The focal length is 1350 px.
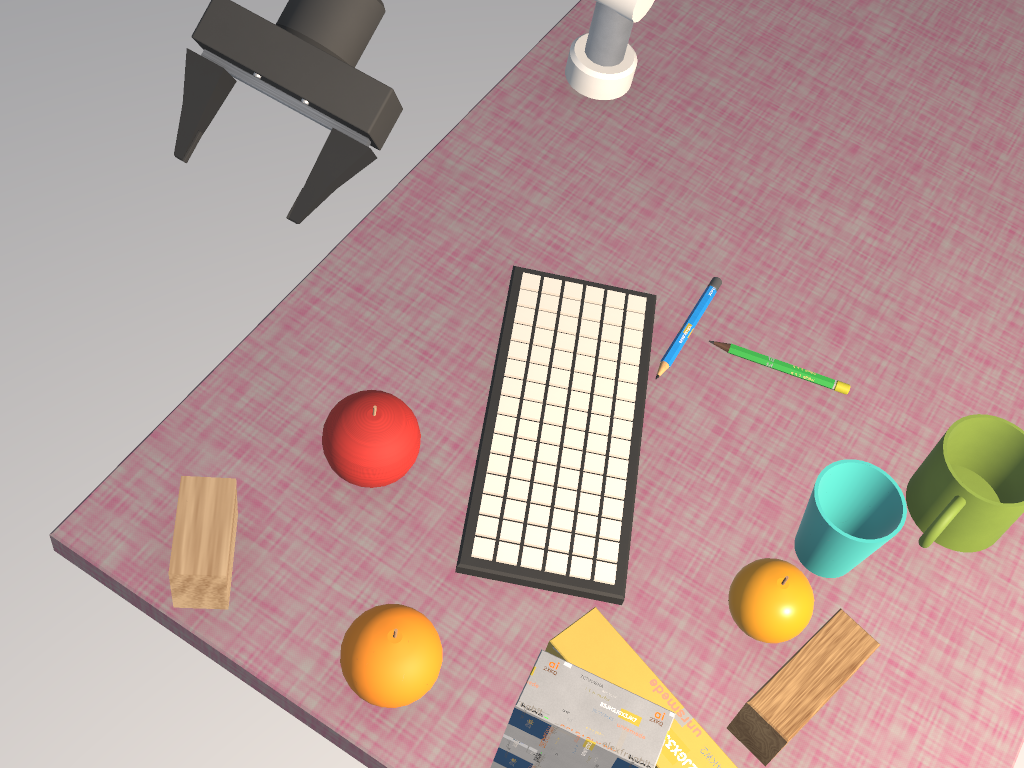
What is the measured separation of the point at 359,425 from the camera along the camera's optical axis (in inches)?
39.80

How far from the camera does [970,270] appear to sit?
1.286m

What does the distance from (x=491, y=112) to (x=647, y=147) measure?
156 millimetres

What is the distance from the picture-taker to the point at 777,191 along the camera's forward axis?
1.308 m

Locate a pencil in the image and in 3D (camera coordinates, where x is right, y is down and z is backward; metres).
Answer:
(689, 325), at (0.156, -0.051, -1.187)

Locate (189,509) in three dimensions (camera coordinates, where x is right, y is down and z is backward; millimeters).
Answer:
(-231, 90, -966)

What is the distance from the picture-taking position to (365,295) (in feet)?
3.825

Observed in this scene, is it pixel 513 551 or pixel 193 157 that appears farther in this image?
pixel 193 157

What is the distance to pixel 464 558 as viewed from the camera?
1.022m

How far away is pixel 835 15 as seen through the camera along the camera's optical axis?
1.471 metres

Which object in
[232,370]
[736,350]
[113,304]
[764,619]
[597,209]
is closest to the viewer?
[764,619]

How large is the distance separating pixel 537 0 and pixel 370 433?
154.8cm

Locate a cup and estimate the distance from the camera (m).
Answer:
(853, 511), 1.077 m

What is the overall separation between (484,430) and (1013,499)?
44.0 cm

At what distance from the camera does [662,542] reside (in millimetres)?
1071

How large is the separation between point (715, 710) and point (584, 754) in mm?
212

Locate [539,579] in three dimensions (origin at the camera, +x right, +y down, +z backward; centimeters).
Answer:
(2.1, 14.8, -102.1)

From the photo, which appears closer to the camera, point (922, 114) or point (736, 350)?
point (736, 350)

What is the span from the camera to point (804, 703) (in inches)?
37.45
